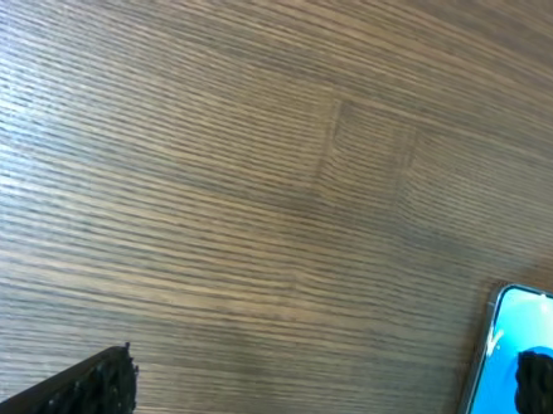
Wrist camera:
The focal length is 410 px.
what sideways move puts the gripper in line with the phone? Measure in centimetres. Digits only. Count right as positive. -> 10.2
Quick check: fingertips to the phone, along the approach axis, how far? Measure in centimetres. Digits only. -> 8.8
